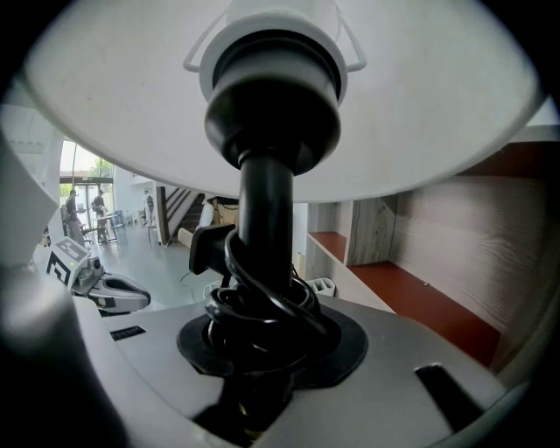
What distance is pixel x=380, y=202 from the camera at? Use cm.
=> 25.5
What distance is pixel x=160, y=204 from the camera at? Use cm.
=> 229.2
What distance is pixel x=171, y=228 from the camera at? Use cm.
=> 263.8
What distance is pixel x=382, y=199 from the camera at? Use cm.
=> 25.5
